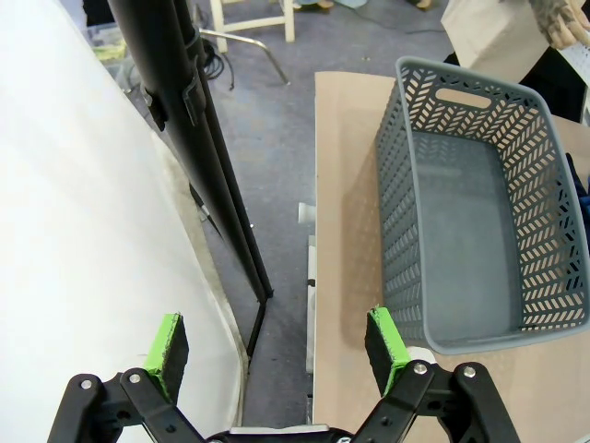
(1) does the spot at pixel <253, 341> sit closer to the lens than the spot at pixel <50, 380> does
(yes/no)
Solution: No.
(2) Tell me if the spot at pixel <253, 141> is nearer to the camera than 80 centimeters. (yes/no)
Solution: No.
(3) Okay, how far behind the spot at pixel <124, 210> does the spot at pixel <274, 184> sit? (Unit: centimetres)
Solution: Approximately 70.4 centimeters.
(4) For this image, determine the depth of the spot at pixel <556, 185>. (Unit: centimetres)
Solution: Estimated at 31.5 centimeters.
